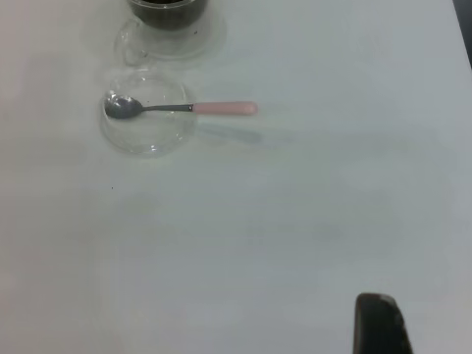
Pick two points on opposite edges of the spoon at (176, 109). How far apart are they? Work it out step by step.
Actual size ≈ 13.5 cm
Edge pixels: (104, 106), (254, 113)
Apparent size = √((254 − 104)² + (113 − 106)²) = 150 px
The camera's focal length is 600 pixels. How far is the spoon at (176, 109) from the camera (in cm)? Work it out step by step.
Distance from the camera = focal length × actual size / apparent size = 600 × 13.5 / 150 = 54.0 cm
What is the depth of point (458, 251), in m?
0.493
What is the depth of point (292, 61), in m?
0.579
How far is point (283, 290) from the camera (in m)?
0.471
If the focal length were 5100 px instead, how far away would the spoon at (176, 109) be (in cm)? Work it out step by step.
Distance from the camera = focal length × actual size / apparent size = 5100 × 13.5 / 150 = 459.0 cm
